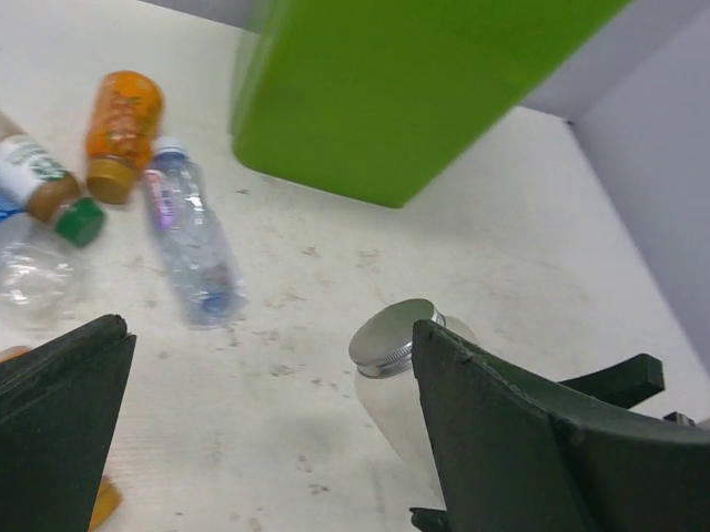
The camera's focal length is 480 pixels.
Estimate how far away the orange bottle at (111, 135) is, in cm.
39.5
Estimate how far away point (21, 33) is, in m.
0.490
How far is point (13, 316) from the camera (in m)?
0.356
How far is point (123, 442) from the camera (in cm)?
34.4
